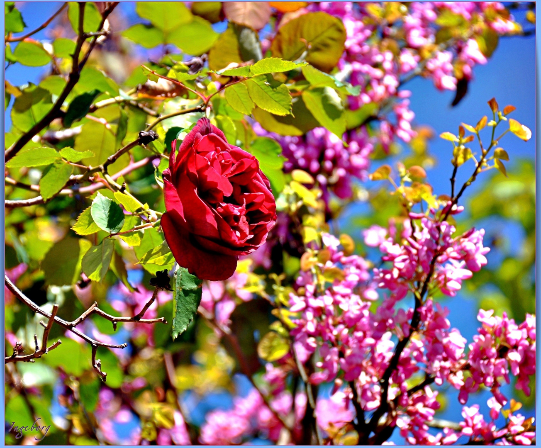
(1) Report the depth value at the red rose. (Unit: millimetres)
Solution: Approximately 367 mm.
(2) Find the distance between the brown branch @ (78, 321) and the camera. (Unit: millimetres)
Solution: 388 mm, roughly.
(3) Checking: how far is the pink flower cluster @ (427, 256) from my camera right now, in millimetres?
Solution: That's 470 mm.
